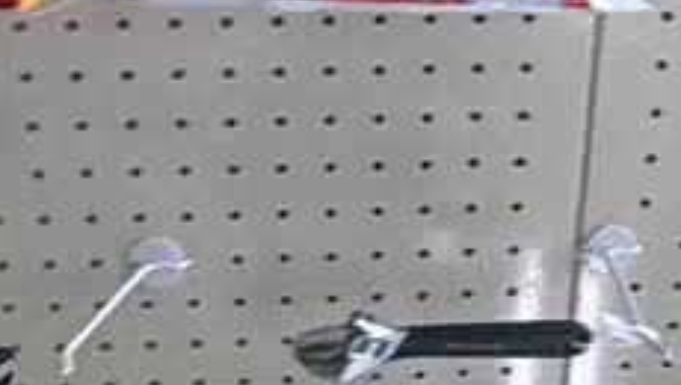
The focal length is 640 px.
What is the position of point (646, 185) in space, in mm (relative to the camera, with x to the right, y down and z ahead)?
(191, -6, 407)

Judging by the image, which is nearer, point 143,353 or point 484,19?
point 484,19

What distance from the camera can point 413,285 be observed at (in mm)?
418

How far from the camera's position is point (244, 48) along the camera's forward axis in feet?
1.182

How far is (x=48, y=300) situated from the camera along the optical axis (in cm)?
40.2

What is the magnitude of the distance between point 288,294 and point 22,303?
16.7cm

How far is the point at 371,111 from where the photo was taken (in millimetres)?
378

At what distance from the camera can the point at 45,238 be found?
389 mm

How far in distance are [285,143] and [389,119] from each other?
6.3cm

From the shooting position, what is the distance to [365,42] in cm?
36.5

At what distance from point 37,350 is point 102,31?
0.693ft

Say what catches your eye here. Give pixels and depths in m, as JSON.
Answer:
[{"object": "cream pegboard", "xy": [282, 161], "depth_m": 0.384}]

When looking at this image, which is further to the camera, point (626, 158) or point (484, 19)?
point (626, 158)

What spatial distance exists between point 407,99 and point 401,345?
5.59 inches

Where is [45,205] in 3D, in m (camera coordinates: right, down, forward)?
(-0.178, 0.008, 0.382)

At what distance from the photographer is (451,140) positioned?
38.8cm

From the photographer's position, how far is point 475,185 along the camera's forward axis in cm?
39.9
